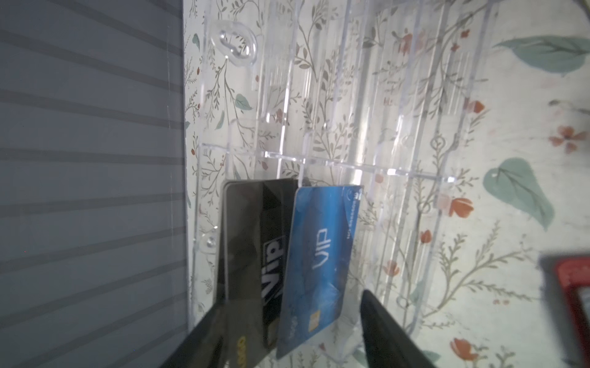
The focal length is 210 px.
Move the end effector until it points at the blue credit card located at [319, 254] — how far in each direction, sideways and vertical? I'd say 0.5 inches right and 0.3 inches up.
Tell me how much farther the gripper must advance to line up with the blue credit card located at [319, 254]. The blue credit card located at [319, 254] is 0.8 inches ahead.
